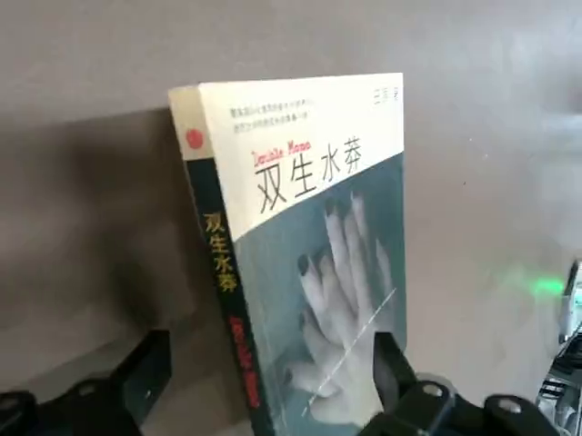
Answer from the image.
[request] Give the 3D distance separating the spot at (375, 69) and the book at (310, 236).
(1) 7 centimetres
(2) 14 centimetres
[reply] (2)
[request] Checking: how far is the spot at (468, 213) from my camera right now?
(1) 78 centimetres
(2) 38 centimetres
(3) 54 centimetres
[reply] (2)
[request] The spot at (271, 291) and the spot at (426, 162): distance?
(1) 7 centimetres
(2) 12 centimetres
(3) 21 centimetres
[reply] (3)
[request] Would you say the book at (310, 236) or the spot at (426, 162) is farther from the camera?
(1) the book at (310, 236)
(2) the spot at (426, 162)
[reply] (2)
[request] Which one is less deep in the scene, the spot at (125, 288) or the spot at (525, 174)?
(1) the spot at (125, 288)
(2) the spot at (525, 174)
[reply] (1)
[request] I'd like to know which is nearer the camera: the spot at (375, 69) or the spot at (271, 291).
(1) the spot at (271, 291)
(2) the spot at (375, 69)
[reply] (1)
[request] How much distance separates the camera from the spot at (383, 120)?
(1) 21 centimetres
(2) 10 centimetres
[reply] (1)
